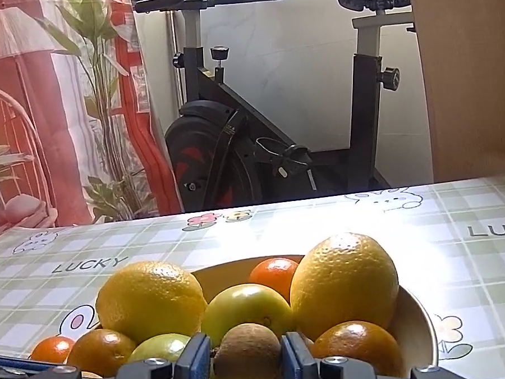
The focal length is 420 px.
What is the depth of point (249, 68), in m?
1.389
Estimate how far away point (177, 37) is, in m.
1.512
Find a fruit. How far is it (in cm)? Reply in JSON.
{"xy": [347, 277], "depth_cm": 18.3}
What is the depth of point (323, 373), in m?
0.098
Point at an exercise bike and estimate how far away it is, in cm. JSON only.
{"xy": [232, 156], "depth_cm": 120.1}
